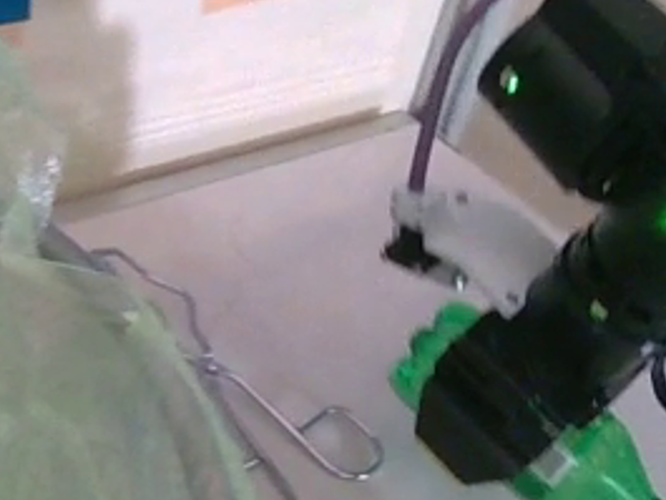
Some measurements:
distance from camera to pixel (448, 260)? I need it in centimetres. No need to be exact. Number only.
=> 46
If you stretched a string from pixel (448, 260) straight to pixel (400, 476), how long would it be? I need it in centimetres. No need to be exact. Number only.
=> 15
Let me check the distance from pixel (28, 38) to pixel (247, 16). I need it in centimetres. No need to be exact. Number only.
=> 17
